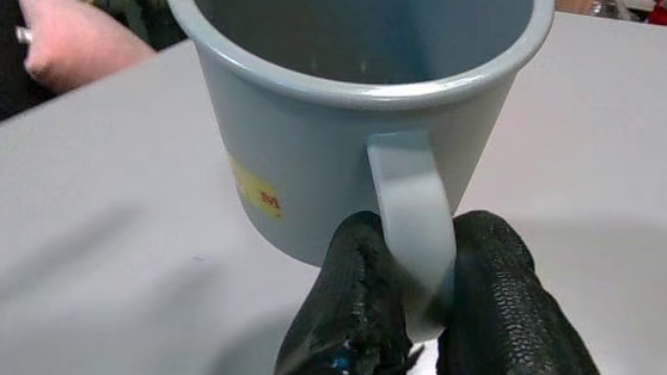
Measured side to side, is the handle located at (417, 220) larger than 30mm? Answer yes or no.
No.
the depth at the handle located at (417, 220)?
7.9cm.
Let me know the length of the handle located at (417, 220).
3.5cm.
